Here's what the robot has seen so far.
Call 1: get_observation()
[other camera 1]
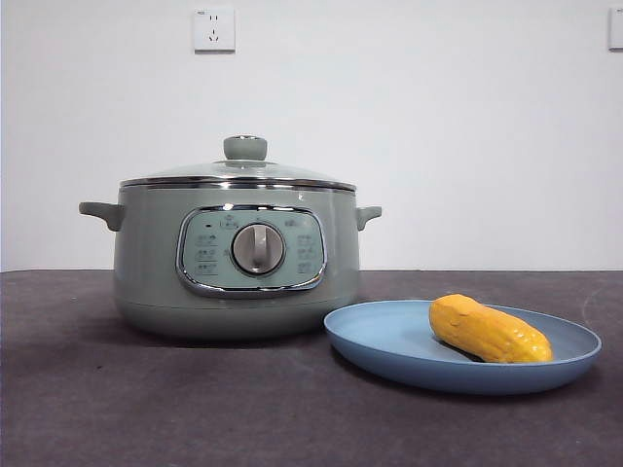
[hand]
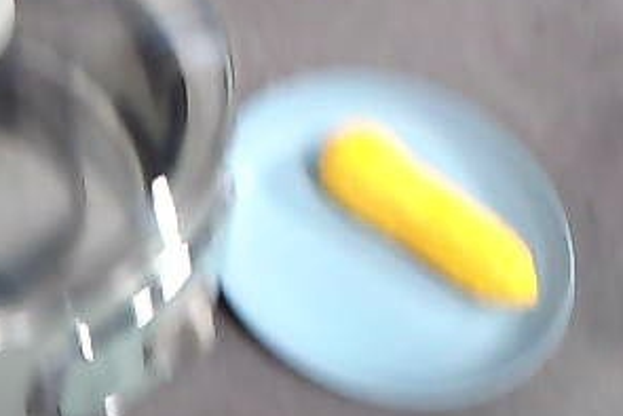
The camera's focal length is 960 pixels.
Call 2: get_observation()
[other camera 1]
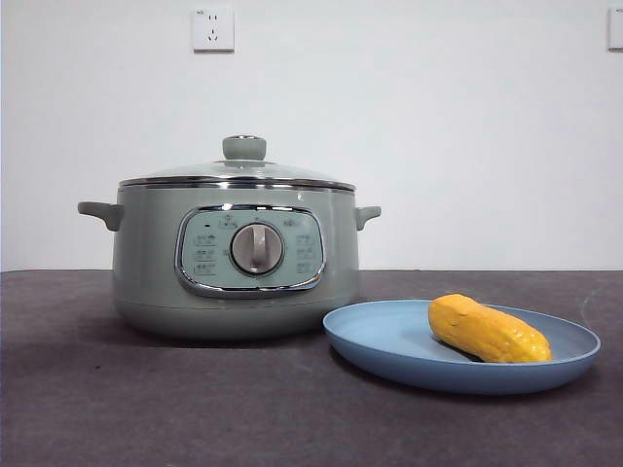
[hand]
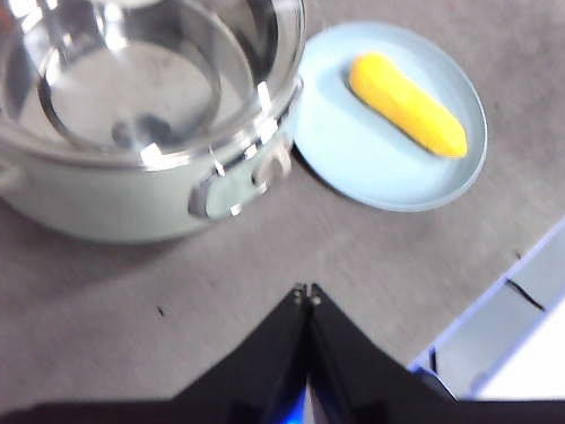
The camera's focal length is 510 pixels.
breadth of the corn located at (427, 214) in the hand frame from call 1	42 millimetres
